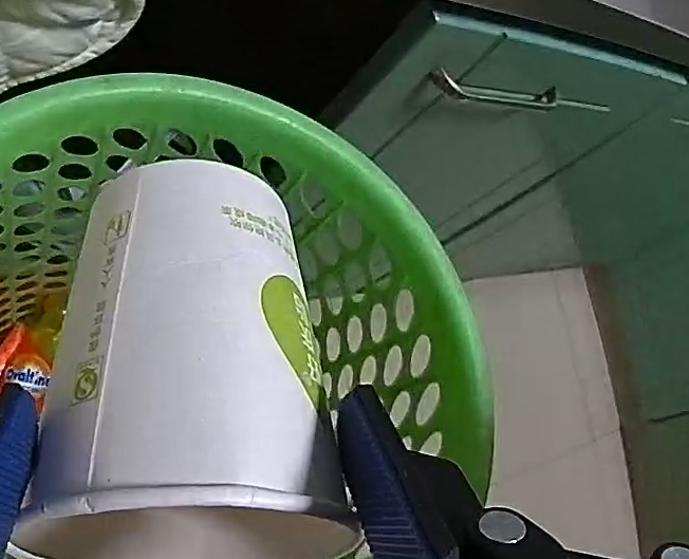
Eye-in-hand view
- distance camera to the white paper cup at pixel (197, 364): 110 mm
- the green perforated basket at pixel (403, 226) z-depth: 299 mm
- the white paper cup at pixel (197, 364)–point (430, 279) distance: 201 mm
